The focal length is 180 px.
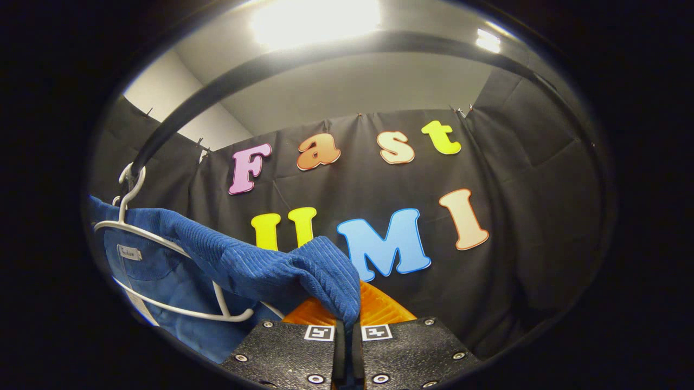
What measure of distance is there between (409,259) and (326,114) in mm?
2515

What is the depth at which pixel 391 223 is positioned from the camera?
0.690 metres

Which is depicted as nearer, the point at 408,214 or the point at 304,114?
the point at 408,214

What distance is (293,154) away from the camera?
3.008ft

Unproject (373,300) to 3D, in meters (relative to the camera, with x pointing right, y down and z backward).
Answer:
(0.017, 0.078, -0.098)

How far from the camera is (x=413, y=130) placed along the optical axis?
879 millimetres

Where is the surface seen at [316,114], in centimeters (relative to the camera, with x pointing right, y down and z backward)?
(-47.6, -145.1, -231.5)

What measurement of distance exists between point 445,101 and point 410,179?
2519 millimetres

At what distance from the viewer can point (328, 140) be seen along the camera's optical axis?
911mm

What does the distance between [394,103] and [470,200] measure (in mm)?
2278

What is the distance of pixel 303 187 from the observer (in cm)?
82.1

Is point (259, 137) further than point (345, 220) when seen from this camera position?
Yes

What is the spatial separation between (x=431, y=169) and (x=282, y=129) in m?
0.956

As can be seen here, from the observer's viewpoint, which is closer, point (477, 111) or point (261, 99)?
point (477, 111)

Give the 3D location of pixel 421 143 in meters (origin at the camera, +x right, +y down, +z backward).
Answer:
(0.393, -0.336, -0.830)

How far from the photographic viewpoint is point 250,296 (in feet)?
0.373

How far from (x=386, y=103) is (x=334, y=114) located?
0.830 metres

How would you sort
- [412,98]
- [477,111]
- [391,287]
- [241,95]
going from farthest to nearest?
[412,98] > [241,95] > [477,111] > [391,287]

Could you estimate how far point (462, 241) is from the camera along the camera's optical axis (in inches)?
22.74

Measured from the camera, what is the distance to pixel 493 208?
592 millimetres

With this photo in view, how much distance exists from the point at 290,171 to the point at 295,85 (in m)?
1.691

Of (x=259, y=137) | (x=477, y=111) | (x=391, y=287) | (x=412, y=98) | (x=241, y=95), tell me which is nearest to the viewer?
(x=391, y=287)

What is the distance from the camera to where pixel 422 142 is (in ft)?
2.734
